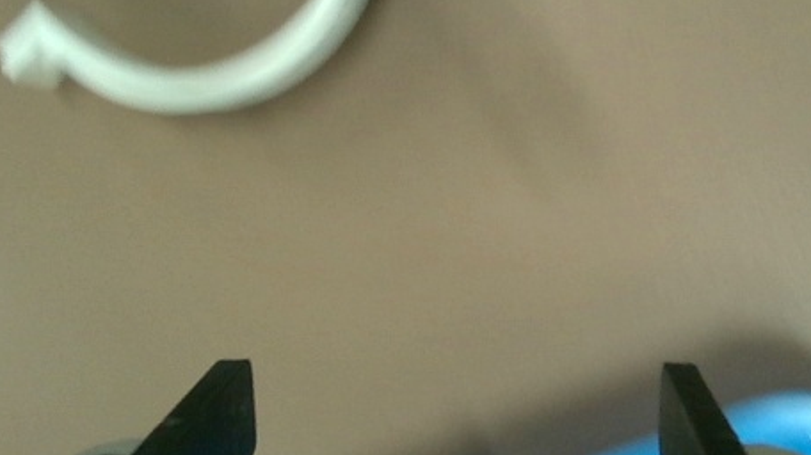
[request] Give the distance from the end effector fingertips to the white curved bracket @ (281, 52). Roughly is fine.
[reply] 6 in
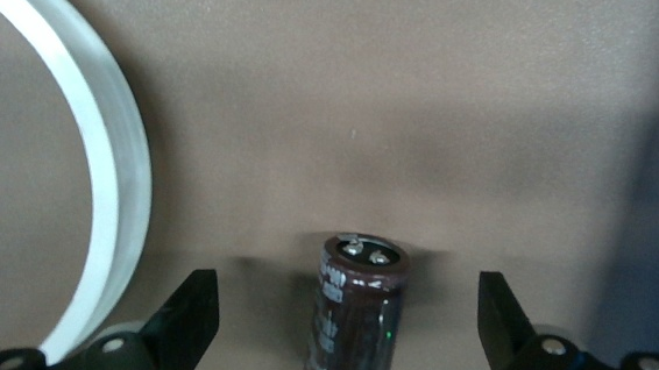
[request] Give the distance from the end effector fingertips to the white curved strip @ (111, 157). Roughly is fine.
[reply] 4 in
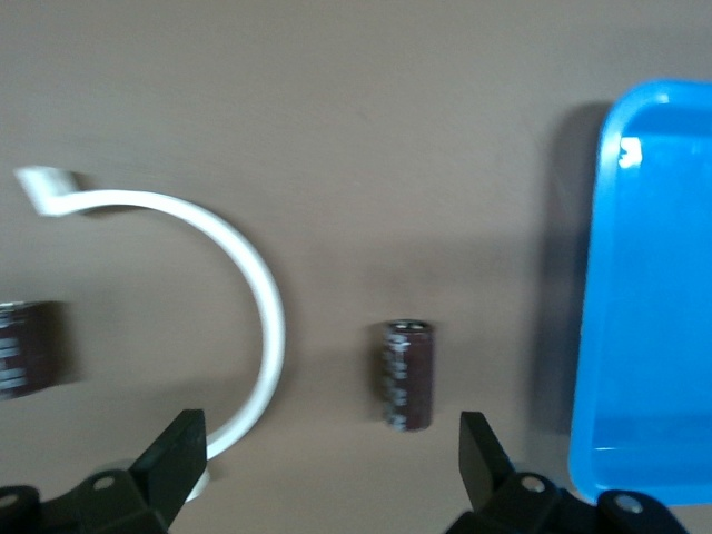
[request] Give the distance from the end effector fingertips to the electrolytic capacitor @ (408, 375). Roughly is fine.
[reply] 4 in
